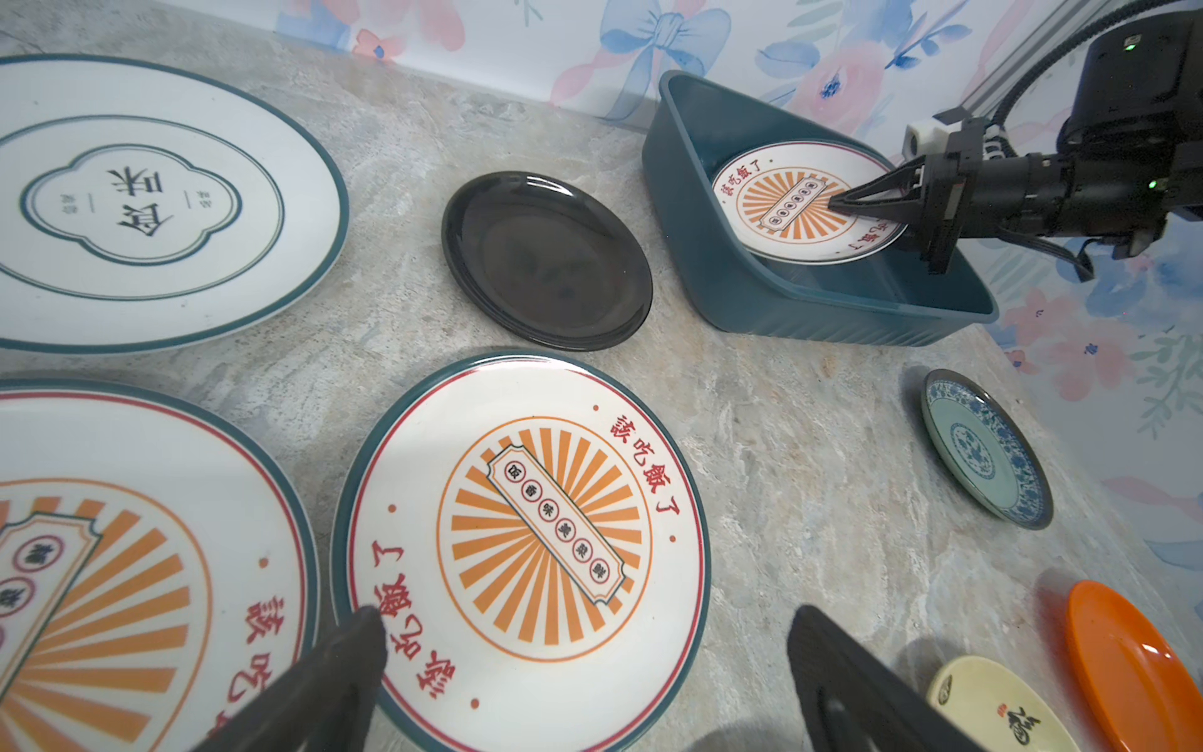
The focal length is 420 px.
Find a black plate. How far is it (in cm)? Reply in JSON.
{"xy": [549, 262], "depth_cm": 30.2}
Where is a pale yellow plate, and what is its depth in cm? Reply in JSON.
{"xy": [979, 695], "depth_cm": 27.2}
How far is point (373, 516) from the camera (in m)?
0.180
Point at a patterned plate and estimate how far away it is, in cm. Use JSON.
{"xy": [520, 523], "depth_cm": 21.0}
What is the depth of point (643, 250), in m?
0.328
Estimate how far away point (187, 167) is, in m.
0.230
